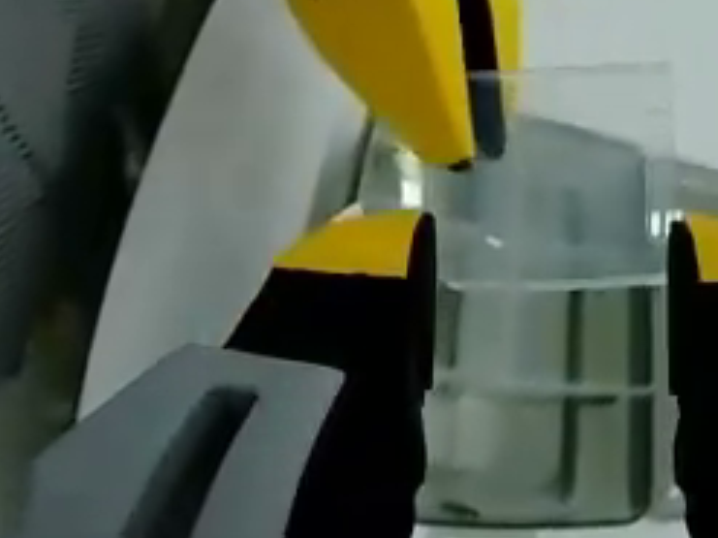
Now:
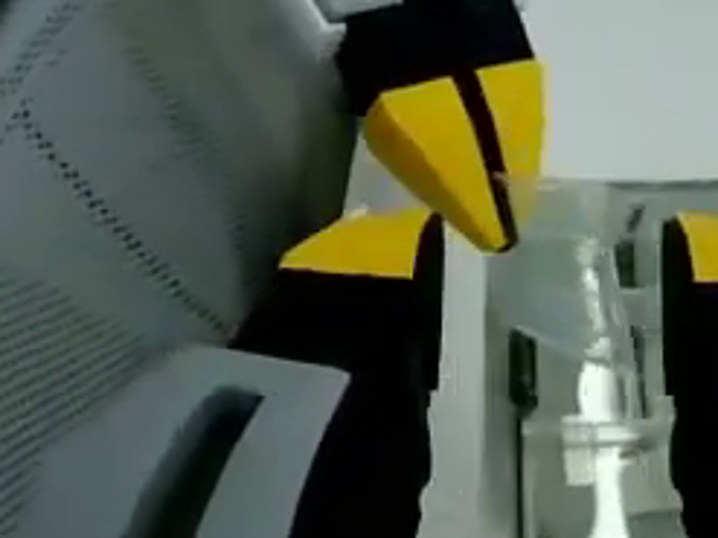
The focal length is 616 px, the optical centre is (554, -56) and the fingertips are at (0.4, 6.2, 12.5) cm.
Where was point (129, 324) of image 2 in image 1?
out of view
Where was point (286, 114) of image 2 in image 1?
out of view
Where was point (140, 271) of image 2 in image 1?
out of view
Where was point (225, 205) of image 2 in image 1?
[73, 29]
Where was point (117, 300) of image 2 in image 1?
out of view
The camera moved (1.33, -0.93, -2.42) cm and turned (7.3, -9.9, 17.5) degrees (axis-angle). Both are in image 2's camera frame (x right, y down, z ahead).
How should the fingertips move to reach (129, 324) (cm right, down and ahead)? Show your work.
Match in image 1: out of view, so can't triangulate
Estimated depth ≈ 15.5 cm
Right of the camera ≈ -15.8 cm
Down from the camera ≈ 14.2 cm
From the fingertips = (right, down, depth) − fingertips = (-15.8, 14.2, 15.5) − (0.4, 6.2, 12.5) = (-16.2, 8.0, 3.0) cm
Would closing now pinch that exact spot? no
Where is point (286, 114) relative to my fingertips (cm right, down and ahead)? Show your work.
Match in image 1: out of view, so can't triangulate
Estimated depth ≈ 28.9 cm
Right of the camera ≈ -13.9 cm
Down from the camera ≈ 8.8 cm
From the fingertips = (right, down, depth) − fingertips = (-13.9, 8.8, 28.9) − (0.4, 6.2, 12.5) = (-14.3, 2.6, 16.4) cm
Would closing now pinch that exact spot? no
